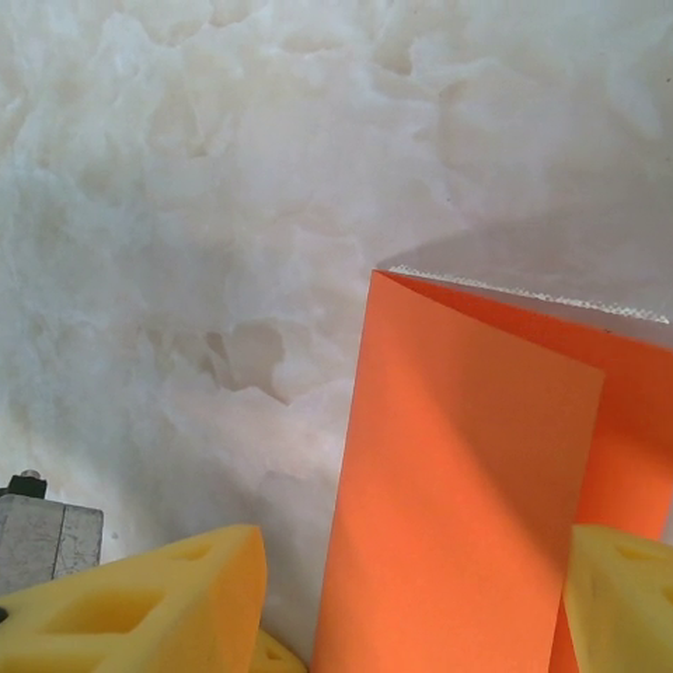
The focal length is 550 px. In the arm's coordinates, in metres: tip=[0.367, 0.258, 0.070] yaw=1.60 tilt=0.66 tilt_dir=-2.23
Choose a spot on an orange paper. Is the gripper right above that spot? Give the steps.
Orange paper: at (509, 424)
Spot straight below the gripper: (520, 473)
Gap right in the picture ≈ -0.003 m
Gap up in the picture ≈ 0.012 m
Picture right, in the arm's axes = (cos(yaw), sin(yaw)) = (cos(1.60), sin(1.60)) = (-0.029, 1.000)
Picture up, in the arm's axes = (-sin(yaw), cos(yaw)) = (-1.000, -0.029)
Move = gap right × picture right + gap up × picture up = -0.003 × (-0.029, 1.000) + 0.012 × (-1.000, -0.029) = (-0.012, -0.003) m
Goal = tip + move = (0.367, 0.258) + (-0.012, -0.003) = (0.355, 0.255) m
Length of the move = √((-0.012)² + (-0.003)²) = 0.012 m
Lined up (within 0.02 m)? 0.012 < 0.02, so yes
